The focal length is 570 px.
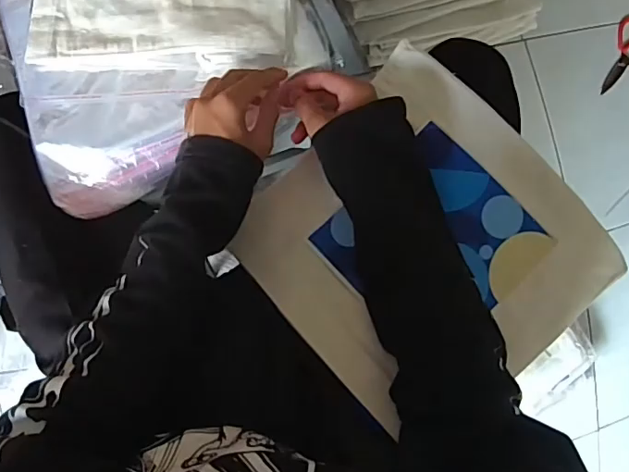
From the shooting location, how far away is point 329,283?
47.4 centimetres

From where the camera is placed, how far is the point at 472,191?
0.48 metres

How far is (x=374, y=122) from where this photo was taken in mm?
461

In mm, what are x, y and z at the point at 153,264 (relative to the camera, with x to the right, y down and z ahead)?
(-119, 22, 411)

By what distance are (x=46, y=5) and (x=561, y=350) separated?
38.32 inches

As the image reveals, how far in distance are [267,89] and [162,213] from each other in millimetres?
150

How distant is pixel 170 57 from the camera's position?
0.51 metres

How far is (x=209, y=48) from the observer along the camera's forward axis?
48.7 cm

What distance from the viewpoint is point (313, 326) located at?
0.46 m

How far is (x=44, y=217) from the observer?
18.82 inches

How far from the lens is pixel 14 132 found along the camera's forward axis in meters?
0.49

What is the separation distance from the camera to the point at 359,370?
44.4cm

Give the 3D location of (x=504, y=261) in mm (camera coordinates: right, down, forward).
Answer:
(159, 23, 458)

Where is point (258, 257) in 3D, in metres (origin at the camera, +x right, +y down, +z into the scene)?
(-0.049, 0.019, 0.502)

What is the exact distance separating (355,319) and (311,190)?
12.3 cm
